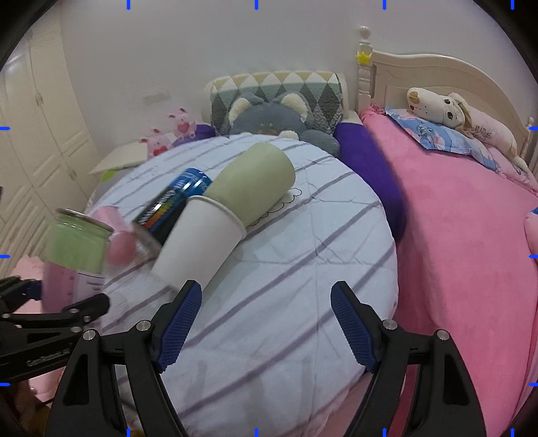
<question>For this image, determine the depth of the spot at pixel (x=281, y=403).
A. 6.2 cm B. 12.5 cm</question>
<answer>B</answer>
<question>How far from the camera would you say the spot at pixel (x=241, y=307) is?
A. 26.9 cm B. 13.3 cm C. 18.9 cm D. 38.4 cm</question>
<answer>C</answer>
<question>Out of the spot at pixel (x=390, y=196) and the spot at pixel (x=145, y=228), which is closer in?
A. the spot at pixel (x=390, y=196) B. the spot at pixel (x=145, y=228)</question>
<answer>B</answer>
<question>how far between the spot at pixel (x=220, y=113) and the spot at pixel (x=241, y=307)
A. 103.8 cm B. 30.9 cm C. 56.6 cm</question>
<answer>A</answer>
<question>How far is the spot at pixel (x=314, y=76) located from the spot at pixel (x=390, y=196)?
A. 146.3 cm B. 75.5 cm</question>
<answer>B</answer>
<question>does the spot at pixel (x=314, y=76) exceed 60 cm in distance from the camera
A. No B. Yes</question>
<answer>B</answer>
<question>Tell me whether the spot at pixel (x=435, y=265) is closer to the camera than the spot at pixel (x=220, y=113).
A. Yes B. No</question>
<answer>A</answer>
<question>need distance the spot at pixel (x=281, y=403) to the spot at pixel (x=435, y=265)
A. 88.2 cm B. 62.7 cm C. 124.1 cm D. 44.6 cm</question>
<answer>D</answer>
